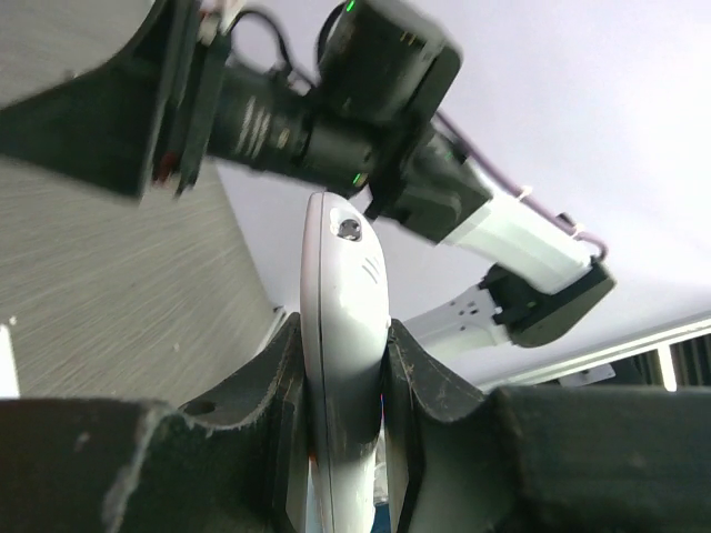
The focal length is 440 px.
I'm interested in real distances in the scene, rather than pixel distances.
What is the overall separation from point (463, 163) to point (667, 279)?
30.30 inches

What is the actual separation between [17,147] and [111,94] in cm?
5.0

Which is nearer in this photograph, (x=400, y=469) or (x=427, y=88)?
(x=400, y=469)

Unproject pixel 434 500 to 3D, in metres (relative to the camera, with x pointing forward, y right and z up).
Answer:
(0.062, 0.011, -0.033)

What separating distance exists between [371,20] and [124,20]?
1.733 ft

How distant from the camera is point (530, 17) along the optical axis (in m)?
0.73

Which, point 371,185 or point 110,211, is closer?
point 371,185

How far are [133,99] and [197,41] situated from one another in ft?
0.14

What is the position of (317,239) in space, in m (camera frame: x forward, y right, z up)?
(0.099, -0.009, 0.007)

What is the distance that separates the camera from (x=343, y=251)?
9.8 centimetres

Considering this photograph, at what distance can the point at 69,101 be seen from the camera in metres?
0.20

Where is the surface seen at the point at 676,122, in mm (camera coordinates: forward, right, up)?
(768, 569, 261)

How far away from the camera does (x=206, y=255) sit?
1.975ft

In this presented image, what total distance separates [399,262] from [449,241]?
1.680 ft

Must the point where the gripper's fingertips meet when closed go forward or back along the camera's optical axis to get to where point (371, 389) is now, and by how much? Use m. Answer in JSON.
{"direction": "back", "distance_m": 0.047}

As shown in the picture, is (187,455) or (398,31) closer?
(187,455)

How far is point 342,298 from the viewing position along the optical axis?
9.2cm

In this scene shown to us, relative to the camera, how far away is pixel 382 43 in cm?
22.5

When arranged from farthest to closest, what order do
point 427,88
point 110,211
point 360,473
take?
1. point 110,211
2. point 427,88
3. point 360,473

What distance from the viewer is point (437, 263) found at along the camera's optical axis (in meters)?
0.85

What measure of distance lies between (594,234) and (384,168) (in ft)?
2.29

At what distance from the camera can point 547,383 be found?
0.92 meters

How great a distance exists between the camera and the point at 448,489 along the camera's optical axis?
5.6 centimetres

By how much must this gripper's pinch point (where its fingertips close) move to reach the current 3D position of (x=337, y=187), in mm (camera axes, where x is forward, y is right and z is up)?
(137, -9, 72)

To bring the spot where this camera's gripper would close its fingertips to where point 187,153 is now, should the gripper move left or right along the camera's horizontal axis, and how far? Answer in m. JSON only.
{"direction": "left", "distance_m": 0.085}

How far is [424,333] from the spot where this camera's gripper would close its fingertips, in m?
0.36

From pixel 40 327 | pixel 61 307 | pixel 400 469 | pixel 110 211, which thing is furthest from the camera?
pixel 110 211
